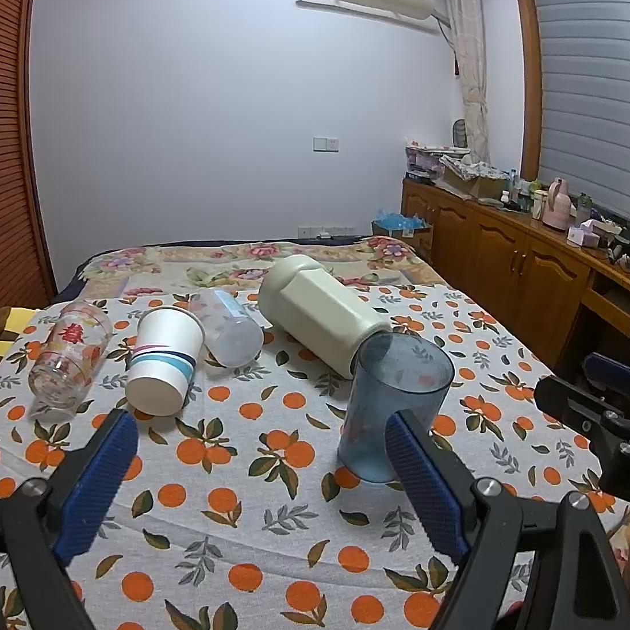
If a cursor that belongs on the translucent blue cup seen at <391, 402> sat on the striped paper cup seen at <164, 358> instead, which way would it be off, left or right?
left
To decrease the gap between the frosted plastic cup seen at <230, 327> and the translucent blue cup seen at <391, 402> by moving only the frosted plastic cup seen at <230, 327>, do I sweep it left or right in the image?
right
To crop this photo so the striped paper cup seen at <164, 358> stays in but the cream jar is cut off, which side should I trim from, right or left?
right
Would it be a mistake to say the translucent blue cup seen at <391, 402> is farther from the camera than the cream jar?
yes
